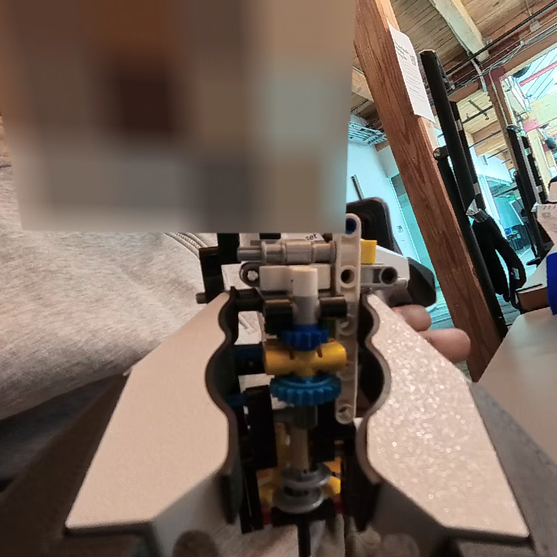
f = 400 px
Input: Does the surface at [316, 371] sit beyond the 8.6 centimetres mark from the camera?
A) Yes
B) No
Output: A
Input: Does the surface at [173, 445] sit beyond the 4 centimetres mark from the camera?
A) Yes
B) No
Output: A
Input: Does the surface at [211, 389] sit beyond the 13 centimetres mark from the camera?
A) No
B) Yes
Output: A
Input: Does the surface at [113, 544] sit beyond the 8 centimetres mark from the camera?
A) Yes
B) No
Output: B
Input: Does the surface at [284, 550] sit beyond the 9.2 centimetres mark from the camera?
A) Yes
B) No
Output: A
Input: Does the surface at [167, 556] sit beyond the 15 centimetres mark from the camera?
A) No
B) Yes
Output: A
